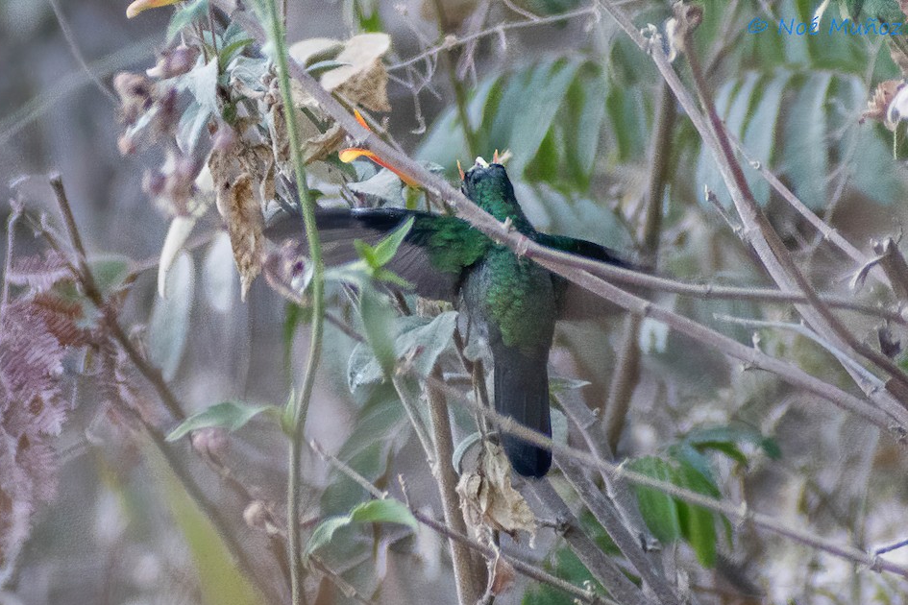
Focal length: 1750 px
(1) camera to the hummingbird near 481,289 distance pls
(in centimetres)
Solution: 54.8 centimetres.
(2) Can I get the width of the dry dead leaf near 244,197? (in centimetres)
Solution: 1.5 centimetres.
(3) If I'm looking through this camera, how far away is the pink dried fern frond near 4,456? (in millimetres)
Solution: 466 millimetres.
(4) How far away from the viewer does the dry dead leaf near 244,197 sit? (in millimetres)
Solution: 442 millimetres.
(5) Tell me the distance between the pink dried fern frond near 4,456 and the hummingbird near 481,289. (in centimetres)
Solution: 16.5 centimetres.
